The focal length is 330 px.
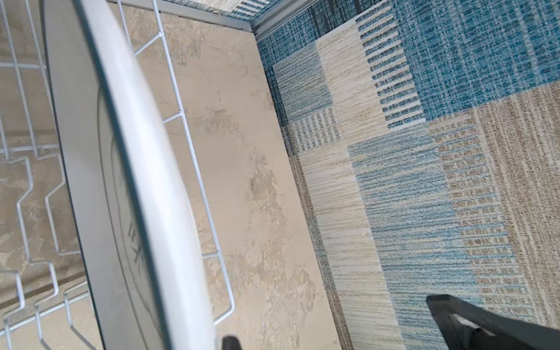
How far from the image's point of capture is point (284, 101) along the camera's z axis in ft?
2.502

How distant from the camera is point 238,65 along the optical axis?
2.060 ft

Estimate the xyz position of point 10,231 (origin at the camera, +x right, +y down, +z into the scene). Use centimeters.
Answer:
(-25.7, 5.1, 27.0)

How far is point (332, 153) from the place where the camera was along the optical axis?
0.722 m

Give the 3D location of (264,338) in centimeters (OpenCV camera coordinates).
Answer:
(-2.9, 24.3, 53.2)

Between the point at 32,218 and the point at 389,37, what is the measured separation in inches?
24.28

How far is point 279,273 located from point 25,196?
16.57 inches

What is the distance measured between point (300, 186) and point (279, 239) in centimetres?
18.3

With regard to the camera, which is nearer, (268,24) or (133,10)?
(133,10)

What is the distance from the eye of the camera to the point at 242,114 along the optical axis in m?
0.606

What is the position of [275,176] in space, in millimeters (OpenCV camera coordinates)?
(-16, 2, 648)

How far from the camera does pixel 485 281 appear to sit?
61.9 cm

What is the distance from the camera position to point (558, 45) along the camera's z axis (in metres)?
0.526

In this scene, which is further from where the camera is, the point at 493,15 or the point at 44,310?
the point at 493,15

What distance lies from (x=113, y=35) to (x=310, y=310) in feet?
2.156

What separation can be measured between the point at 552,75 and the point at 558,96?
0.028 m

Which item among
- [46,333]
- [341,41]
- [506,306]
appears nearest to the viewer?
[46,333]

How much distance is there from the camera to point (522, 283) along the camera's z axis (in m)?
0.593

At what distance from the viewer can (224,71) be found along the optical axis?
0.589 m

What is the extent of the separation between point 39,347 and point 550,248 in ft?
2.224

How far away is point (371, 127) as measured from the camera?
672 mm

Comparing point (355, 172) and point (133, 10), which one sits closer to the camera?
point (133, 10)

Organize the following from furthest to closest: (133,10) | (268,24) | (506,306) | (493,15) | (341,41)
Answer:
(268,24), (341,41), (506,306), (493,15), (133,10)
